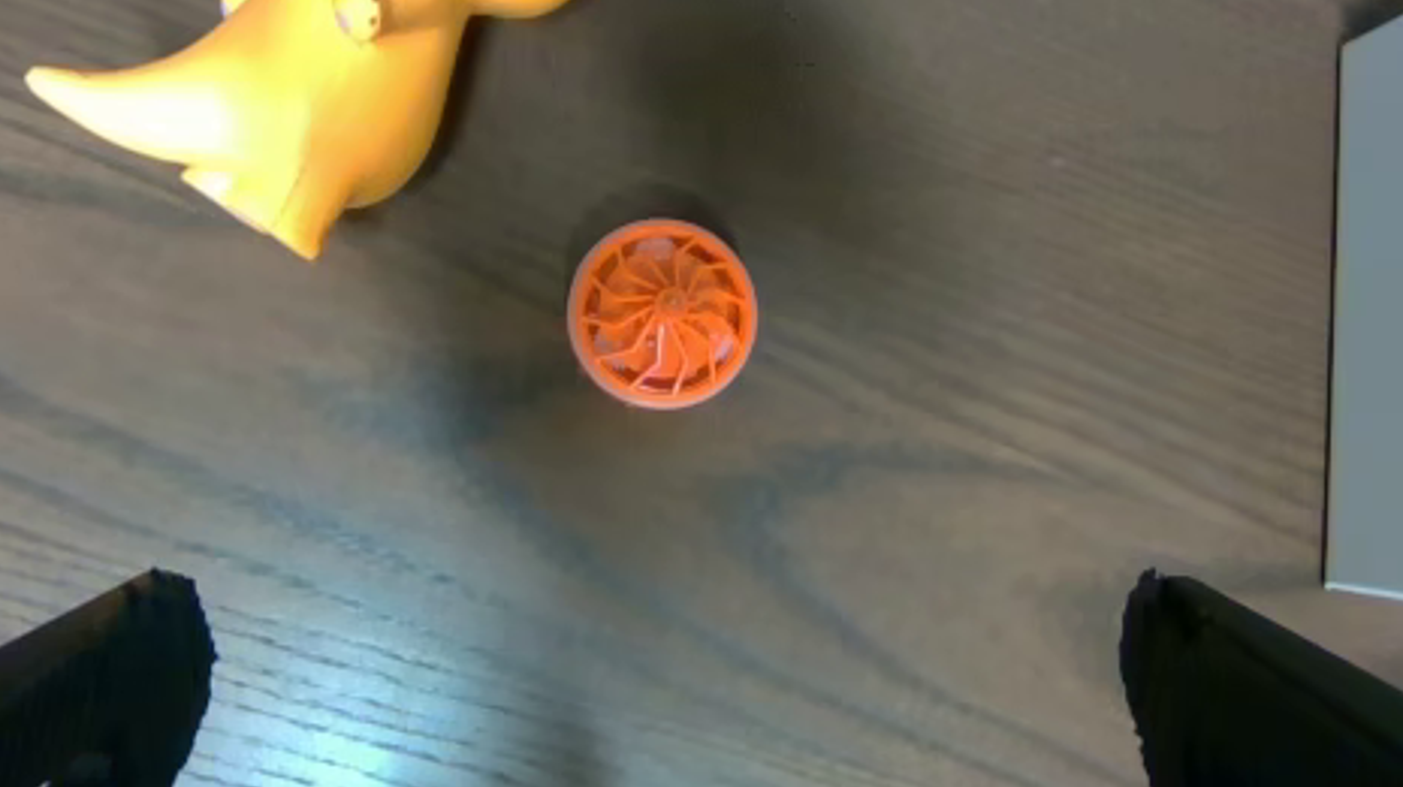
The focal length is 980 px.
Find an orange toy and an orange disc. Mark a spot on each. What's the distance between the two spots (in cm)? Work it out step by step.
Orange toy: pixel (291, 104), depth: about 22.5 cm
Orange disc: pixel (665, 293), depth: about 26.2 cm
Offset across the image: about 9.7 cm
Depth offset = 26.2 - 22.5 = 3.7 cm
Total distance = sqrt(offset across the image^2 + depth offset^2) = sqrt(9.7^2 + 3.7^2) = 10.4 cm
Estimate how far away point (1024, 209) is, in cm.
31.2
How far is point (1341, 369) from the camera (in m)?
0.315
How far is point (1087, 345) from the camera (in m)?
0.307
